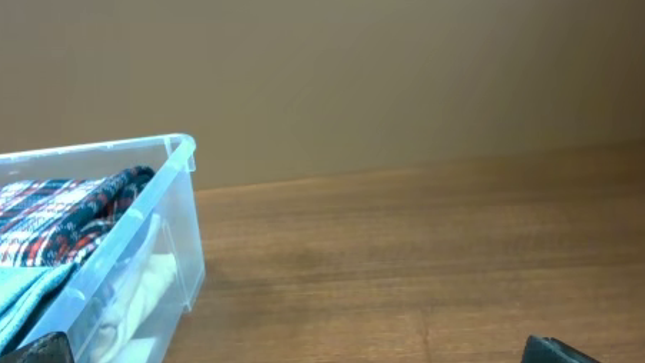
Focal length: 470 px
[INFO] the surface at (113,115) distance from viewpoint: 590 millimeters
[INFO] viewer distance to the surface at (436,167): 625 millimeters
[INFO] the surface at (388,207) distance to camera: 542 millimeters
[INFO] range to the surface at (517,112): 596 millimeters
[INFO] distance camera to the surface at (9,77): 566 millimeters
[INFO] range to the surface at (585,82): 580 millimeters
